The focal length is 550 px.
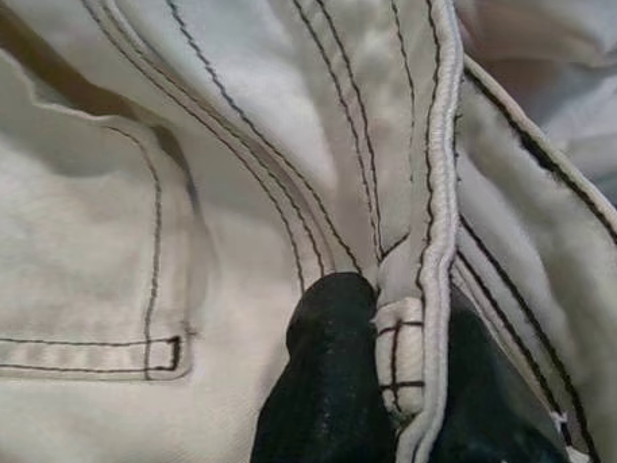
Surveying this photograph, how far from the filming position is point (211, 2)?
99mm

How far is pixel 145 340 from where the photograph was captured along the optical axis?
12.1 centimetres

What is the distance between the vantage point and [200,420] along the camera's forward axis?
11.5 centimetres

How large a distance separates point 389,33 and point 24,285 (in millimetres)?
100

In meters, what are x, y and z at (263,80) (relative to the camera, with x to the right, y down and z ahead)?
(-0.008, -0.028, 0.103)

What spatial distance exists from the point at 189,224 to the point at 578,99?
0.318 ft

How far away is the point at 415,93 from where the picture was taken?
83 mm

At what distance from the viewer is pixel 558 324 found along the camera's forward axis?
0.087m

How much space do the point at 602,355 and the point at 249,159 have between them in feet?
0.260

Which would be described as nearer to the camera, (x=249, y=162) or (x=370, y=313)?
(x=370, y=313)

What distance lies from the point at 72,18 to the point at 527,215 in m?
0.096

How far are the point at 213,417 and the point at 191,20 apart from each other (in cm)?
7.8

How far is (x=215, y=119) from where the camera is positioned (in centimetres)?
11.4

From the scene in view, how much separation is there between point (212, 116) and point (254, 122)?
0.044 feet

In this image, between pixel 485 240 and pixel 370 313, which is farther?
pixel 485 240

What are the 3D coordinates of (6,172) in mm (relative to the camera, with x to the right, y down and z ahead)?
(-79, -15, 149)

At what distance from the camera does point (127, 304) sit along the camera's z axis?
127mm

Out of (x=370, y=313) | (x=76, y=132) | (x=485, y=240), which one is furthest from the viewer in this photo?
(x=76, y=132)

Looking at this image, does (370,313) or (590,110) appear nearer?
(370,313)

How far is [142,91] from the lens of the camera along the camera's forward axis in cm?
12.5

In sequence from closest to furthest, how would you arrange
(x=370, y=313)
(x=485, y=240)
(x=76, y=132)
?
(x=370, y=313) → (x=485, y=240) → (x=76, y=132)

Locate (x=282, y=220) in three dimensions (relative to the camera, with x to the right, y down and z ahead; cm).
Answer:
(-0.6, -0.2, 12.3)

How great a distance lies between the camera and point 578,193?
9.2 cm
